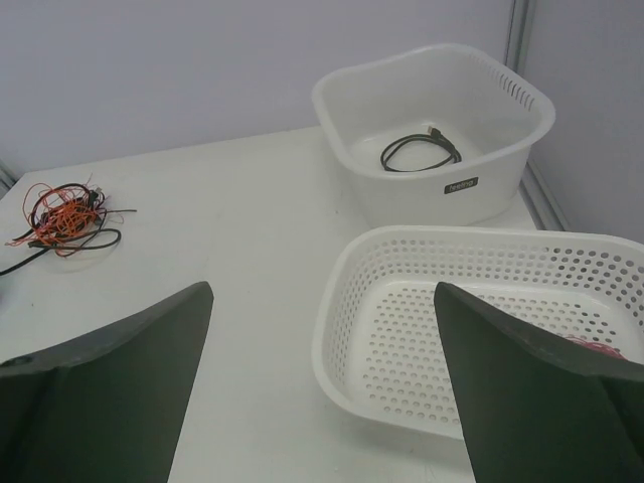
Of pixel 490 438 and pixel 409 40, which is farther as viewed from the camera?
pixel 409 40

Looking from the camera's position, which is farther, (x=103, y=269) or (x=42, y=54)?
(x=42, y=54)

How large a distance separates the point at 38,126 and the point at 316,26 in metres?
0.67

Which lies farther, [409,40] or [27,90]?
[27,90]

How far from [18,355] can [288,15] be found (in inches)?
28.00

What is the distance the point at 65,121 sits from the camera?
0.87m

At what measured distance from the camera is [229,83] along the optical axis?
2.624 ft

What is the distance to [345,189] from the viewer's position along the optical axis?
69.5 cm

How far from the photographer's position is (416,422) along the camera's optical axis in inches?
12.43

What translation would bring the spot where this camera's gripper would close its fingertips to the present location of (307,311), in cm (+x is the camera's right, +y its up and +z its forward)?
(-2.0, -7.0, 38.5)

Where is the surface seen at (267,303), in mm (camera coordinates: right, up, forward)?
(-79, -80, 557)

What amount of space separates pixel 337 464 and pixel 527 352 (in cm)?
37.6

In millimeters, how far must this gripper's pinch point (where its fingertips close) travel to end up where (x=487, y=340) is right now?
65

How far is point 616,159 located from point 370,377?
1.298 ft

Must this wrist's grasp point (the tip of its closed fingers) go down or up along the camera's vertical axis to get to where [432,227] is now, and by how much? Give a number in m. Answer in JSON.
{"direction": "up", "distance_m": 0.040}

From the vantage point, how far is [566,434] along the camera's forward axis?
0.07 m

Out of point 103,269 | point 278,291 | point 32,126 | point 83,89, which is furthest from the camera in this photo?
point 32,126

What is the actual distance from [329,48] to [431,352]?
591 millimetres

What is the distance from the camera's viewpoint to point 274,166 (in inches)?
30.99

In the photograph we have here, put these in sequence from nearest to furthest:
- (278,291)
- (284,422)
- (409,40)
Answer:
(284,422) → (278,291) → (409,40)

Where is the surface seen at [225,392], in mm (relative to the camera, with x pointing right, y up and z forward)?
(-118, -178, 474)

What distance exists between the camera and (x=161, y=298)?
0.60 meters

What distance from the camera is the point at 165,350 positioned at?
107 mm

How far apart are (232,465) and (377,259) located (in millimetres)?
291

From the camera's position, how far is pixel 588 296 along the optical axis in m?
0.46

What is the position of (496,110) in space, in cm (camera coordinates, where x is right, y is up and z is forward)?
(27.3, 21.4, 61.3)

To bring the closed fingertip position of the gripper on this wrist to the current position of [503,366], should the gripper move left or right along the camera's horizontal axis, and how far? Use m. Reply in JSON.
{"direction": "right", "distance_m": 0.044}
